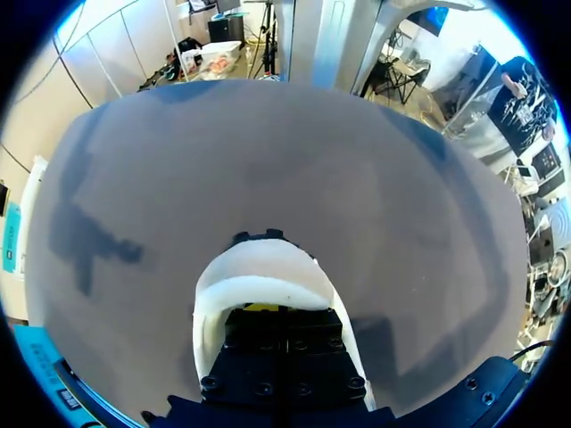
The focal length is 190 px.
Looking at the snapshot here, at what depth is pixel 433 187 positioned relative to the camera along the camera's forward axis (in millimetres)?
208

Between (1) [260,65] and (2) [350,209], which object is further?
(1) [260,65]

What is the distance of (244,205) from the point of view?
0.615 ft

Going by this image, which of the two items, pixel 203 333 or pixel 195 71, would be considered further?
pixel 195 71

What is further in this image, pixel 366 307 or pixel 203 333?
pixel 366 307

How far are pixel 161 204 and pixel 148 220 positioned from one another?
0.025 metres

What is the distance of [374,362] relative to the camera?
0.139 m

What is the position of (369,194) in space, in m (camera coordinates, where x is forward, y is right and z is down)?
(0.197, 0.097, -0.027)

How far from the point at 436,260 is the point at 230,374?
0.808 feet

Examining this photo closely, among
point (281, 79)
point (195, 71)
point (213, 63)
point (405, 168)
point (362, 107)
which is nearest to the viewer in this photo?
point (405, 168)

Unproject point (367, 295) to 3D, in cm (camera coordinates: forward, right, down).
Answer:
(16.3, 8.2, 7.6)

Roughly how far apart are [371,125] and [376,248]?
0.181 meters

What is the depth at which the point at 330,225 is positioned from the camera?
18.5 cm

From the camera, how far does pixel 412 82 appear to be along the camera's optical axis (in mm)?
1273

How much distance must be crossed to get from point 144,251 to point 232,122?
195 mm

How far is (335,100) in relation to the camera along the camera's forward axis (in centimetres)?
24.7

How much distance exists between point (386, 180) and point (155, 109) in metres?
0.388

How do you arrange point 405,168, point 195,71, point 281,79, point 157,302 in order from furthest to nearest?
point 195,71, point 281,79, point 405,168, point 157,302

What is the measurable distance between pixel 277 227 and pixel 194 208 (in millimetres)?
92

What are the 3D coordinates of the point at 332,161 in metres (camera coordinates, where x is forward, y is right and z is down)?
(0.208, 0.056, -0.066)

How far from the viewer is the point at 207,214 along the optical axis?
0.183 m

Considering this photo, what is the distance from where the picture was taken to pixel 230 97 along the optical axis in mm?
241

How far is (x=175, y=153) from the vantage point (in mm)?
206
